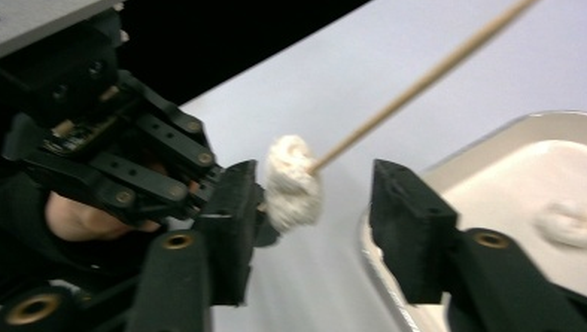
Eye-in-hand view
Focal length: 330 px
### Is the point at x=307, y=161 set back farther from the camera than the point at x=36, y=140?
no

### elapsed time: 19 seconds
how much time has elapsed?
19 seconds have elapsed.

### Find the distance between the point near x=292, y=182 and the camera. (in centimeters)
approx. 10.5 cm

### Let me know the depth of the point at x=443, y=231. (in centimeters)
approx. 6.9 cm

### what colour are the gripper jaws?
black

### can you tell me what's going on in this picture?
a thin stick with a fluffy whitish lump on it is between two dark gripper jaws, with another black mechanical gripper on the left and a pale tray on the right.

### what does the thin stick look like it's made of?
wood, by the look of it

